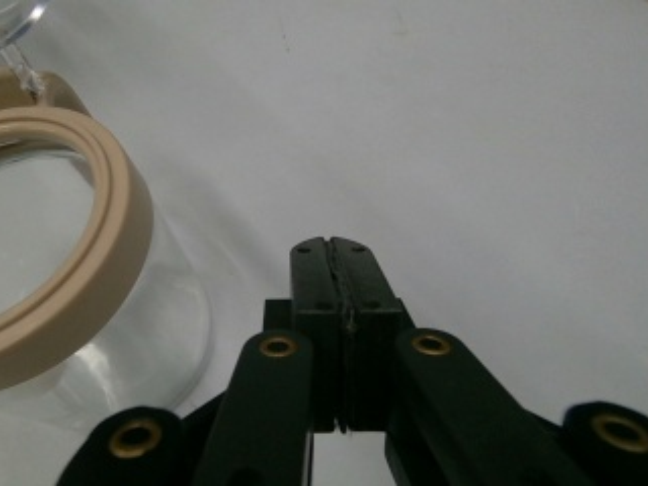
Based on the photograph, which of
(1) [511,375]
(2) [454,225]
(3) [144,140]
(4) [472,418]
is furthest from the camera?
(3) [144,140]

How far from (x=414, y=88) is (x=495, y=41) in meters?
0.065

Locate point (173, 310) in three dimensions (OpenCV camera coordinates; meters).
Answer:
(-0.066, 0.030, 0.189)

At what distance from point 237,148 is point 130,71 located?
103 millimetres

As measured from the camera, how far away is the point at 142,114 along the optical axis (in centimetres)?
25.1

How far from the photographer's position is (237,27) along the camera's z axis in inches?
11.45

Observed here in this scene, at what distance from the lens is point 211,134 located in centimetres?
24.2

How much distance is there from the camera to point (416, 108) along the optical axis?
9.75 inches

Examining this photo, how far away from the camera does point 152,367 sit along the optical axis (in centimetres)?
17.5

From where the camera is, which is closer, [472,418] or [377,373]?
[472,418]

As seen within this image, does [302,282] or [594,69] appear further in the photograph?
[594,69]

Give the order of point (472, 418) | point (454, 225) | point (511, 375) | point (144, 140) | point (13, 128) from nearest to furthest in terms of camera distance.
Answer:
point (472, 418), point (13, 128), point (511, 375), point (454, 225), point (144, 140)

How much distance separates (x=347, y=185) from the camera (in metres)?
0.222

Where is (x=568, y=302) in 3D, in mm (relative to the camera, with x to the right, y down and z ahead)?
(100, 25, 189)

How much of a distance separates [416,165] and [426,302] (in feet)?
0.246

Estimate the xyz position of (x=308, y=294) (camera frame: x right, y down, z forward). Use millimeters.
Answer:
(-3, 10, 83)

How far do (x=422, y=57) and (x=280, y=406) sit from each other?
0.846ft

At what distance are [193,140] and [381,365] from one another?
199 mm

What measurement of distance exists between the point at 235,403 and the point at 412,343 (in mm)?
30

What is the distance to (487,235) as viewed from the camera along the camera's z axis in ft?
0.676

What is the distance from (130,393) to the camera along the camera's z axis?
0.552 ft

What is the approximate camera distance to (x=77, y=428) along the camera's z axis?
16.5cm
